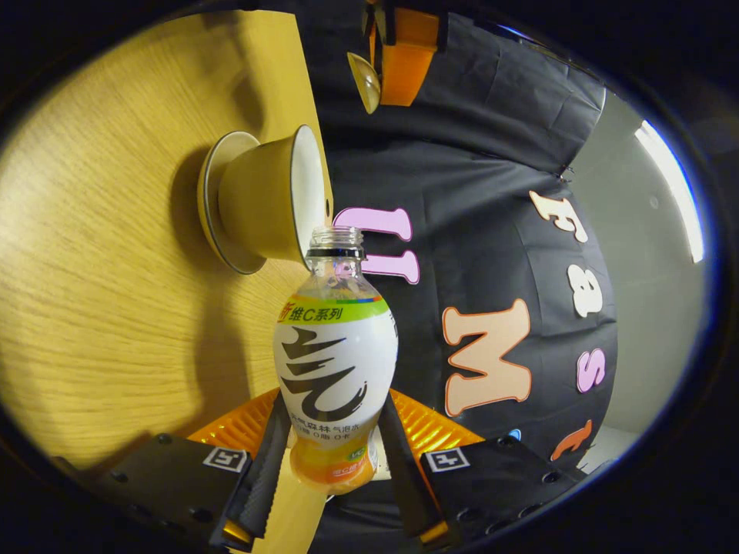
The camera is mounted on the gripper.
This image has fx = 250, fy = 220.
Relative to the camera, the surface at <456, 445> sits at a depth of 7.7 cm.
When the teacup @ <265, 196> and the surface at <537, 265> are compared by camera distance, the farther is the surface at <537, 265>.
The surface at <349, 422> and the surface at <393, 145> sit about 100.8 cm from each other.
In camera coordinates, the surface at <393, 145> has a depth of 84.4 cm.
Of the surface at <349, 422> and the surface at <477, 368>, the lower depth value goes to the surface at <349, 422>.
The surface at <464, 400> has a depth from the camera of 62.5 cm.
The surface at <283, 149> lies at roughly 8.4 cm from the camera.
